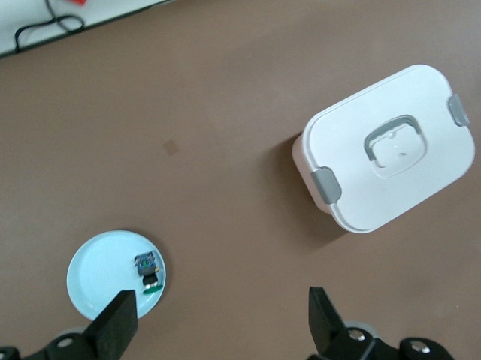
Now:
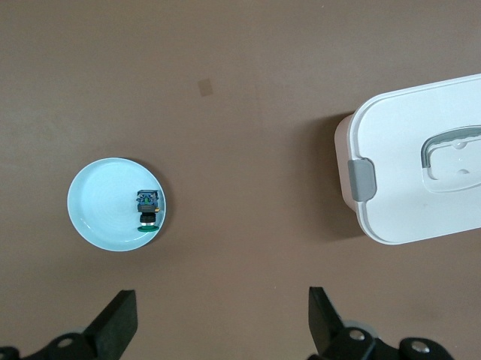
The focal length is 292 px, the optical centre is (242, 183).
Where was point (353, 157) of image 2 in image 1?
[313, 169]
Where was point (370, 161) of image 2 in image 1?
[328, 168]
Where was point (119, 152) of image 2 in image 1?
[106, 227]
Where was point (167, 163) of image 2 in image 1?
[154, 223]
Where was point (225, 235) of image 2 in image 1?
[226, 272]
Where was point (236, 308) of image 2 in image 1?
[256, 339]
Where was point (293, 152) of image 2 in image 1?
[262, 180]
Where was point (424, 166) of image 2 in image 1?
[371, 159]
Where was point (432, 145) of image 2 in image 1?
[371, 141]
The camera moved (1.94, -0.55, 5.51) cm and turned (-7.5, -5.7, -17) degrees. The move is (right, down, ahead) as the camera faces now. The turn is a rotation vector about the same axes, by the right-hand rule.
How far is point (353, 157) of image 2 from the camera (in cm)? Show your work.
Match in image 1: (313, 169)
Lens distortion: small
Corrected for the turn = (313, 169) rotated by (7.5, 5.7, 17) degrees = (352, 157)
Disparity in x = 352 - 353 = -1 px, too small to triangulate
Estimated depth ≈ 43.7 cm
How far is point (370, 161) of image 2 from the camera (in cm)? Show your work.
Match in image 1: (328, 168)
Lens distortion: small
Corrected for the turn = (328, 168) rotated by (7.5, 5.7, 17) degrees = (368, 160)
Disparity in x = 368 - 370 = -2 px, too small to triangulate
Estimated depth ≈ 43.5 cm
